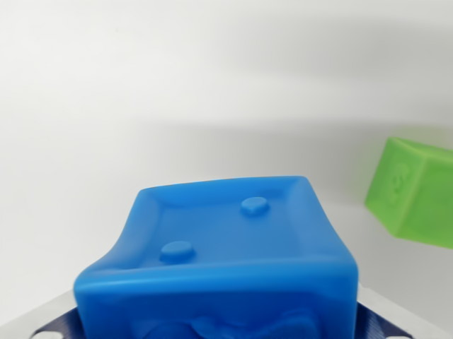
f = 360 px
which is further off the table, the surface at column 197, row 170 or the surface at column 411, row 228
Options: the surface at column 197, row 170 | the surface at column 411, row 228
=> the surface at column 411, row 228
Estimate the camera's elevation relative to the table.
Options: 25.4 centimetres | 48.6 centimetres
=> 25.4 centimetres
